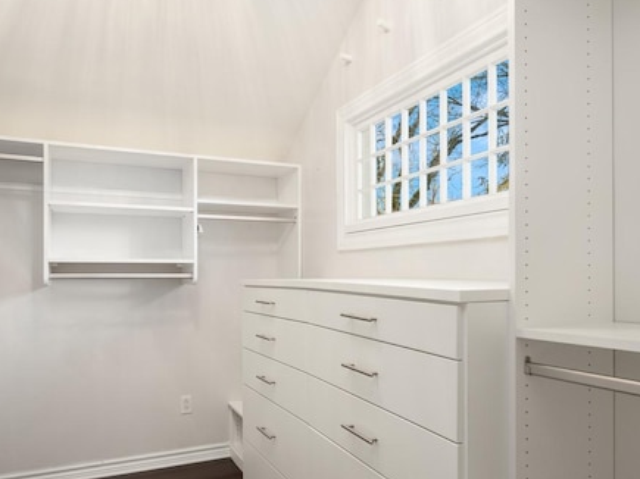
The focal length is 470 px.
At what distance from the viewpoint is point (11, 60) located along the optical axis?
7.70 feet

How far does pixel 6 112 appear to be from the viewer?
2.53 metres

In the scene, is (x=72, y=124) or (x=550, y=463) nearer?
(x=550, y=463)

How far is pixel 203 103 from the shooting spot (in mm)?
2910

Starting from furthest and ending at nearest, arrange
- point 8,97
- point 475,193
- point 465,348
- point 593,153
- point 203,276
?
point 203,276
point 8,97
point 475,193
point 593,153
point 465,348

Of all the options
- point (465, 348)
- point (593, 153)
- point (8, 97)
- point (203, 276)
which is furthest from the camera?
point (203, 276)

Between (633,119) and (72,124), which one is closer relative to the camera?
(633,119)

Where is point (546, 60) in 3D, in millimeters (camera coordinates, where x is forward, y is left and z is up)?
(1323, -581, 462)

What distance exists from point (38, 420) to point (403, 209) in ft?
7.84

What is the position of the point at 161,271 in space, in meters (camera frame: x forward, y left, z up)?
(2.97, 1.03, -0.21)

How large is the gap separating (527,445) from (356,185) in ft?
5.77

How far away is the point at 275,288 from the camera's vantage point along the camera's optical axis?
205 cm

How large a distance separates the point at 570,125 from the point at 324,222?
67.3 inches

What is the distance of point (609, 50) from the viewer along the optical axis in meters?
1.45

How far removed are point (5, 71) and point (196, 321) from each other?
1.80m

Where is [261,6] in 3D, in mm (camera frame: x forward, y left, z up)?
(2550, 322, 1238)

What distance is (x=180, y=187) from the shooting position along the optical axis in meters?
3.01

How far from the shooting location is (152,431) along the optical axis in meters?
2.88

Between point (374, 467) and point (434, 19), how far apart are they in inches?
71.0

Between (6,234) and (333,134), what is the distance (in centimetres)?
198

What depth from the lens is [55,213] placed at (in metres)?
2.66

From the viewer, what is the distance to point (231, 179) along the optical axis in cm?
324

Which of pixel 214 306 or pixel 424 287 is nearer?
pixel 424 287
